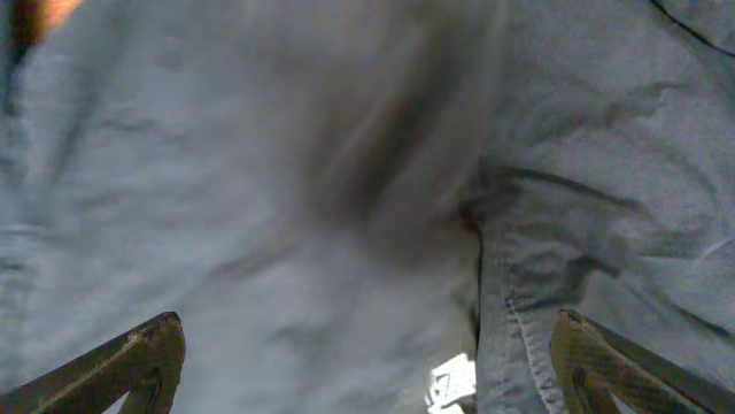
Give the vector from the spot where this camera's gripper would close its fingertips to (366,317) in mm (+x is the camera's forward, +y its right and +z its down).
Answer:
(128, 2, 32)

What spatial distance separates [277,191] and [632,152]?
21.8 cm

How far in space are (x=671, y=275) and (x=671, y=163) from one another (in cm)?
6.7

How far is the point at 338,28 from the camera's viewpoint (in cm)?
24.0

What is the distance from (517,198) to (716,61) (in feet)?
0.489

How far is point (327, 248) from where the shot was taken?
0.226 m

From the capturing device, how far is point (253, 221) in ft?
0.739

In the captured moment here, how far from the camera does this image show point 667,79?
0.743 feet

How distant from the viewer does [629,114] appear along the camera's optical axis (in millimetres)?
227

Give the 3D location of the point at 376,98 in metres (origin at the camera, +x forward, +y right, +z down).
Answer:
(0.237, 0.008, -0.068)

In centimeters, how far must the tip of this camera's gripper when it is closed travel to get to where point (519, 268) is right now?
13.3

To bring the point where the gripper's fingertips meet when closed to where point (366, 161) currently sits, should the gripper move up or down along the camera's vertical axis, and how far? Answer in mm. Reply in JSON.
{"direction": "up", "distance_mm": 62}

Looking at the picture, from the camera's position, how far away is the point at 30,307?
0.698 ft

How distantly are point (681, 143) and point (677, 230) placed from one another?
53mm

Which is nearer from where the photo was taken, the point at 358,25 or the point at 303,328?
the point at 303,328

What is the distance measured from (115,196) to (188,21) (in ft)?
0.388

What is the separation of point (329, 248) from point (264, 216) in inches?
1.72

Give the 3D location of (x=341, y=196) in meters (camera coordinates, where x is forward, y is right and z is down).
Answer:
(0.230, -0.014, -0.006)

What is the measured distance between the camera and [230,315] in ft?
0.719

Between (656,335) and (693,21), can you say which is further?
(693,21)

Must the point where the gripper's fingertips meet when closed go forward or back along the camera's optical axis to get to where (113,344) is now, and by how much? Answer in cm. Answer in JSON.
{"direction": "back", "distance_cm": 2.0}

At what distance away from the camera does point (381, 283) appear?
0.226m

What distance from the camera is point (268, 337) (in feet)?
0.719

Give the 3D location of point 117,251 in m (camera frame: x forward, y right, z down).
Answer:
(0.219, -0.146, 0.027)
